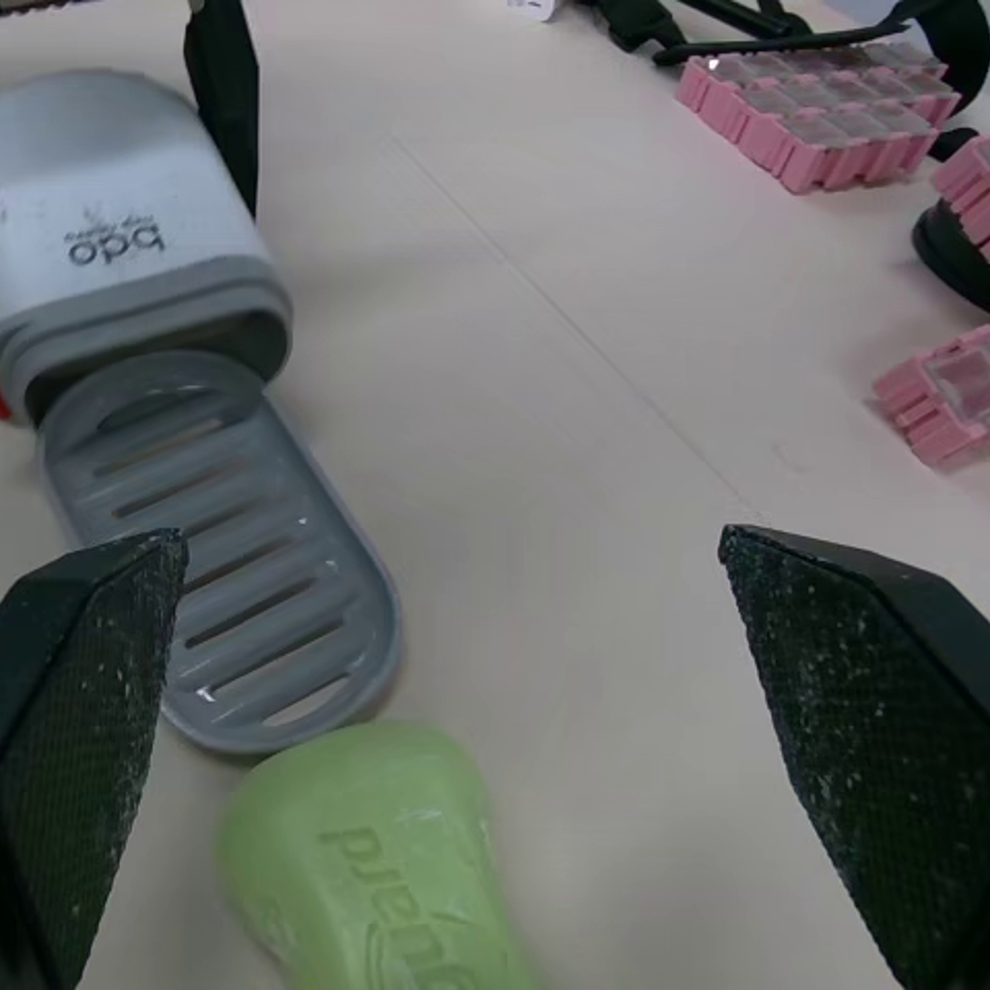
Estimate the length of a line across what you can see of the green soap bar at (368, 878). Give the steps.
Actual span ~ 4.3 cm
Edges: (241, 913), (490, 845)
Apparent span = sqrt((490 - 241)**2 + (913 - 845)**2) = 258 px
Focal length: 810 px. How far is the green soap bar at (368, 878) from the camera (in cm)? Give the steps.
Depth = focal length * actual span / apparent span = 810 * 4.3 / 258 = 13.5 cm
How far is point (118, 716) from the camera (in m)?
0.078
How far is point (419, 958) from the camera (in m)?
0.121
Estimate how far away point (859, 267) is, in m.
0.329
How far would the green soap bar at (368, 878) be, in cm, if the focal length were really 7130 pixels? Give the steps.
Depth = focal length * actual span / apparent span = 7130 * 4.3 / 258 = 118.8 cm
